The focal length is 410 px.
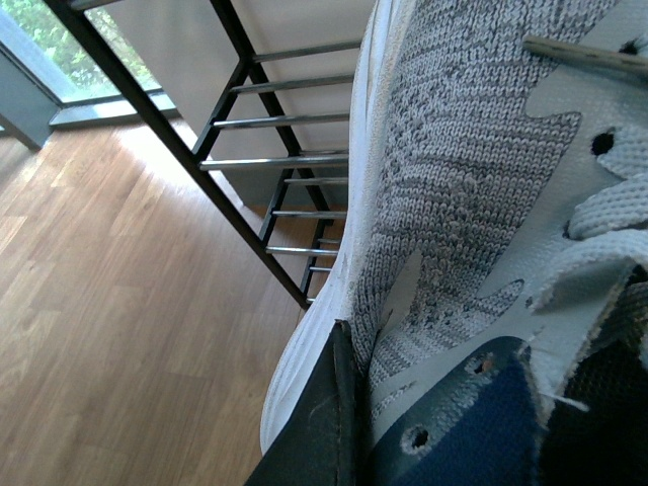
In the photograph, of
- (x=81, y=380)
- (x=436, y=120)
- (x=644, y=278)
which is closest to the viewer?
(x=644, y=278)

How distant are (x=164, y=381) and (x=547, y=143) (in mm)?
797

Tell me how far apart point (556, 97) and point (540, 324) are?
4.1 cm

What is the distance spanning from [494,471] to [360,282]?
4.2 centimetres

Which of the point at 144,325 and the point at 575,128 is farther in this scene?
the point at 144,325

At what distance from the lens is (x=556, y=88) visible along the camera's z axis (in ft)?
0.238

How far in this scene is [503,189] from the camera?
0.076 m

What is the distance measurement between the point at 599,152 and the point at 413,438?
5.8cm

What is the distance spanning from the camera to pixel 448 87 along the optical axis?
83 millimetres

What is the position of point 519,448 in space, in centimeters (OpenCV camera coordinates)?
(2.8, 2.9, 5.8)

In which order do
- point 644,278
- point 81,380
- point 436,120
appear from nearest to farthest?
1. point 644,278
2. point 436,120
3. point 81,380

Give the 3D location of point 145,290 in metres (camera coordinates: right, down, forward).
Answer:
(-0.393, 0.093, 0.886)

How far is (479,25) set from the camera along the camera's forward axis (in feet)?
0.268

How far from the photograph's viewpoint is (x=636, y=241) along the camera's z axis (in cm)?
6.0

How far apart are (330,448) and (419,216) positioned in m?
0.046

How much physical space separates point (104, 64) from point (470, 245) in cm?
40.8

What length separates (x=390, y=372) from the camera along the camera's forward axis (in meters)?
0.080

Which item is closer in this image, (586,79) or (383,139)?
(586,79)

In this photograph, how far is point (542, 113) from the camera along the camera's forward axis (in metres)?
0.073

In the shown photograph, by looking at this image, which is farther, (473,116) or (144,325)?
(144,325)

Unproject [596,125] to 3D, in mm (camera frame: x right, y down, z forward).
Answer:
(47, -21, 70)

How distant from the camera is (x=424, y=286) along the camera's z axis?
8.4 centimetres

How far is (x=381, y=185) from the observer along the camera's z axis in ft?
0.295
